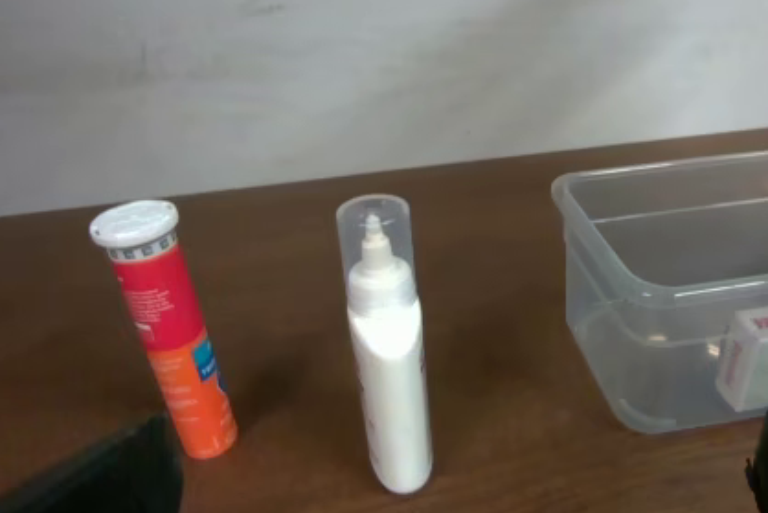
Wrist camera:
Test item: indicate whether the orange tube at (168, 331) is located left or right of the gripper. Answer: Left.
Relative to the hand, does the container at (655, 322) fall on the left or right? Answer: Right.
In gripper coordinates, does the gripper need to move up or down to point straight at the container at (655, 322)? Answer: Down.
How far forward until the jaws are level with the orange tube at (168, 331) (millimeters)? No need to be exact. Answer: 153 millimeters.
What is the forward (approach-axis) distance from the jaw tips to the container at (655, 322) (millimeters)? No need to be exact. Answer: 152 millimeters.
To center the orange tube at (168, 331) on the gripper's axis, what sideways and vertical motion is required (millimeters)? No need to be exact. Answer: Left: 139 millimeters, down: 89 millimeters.
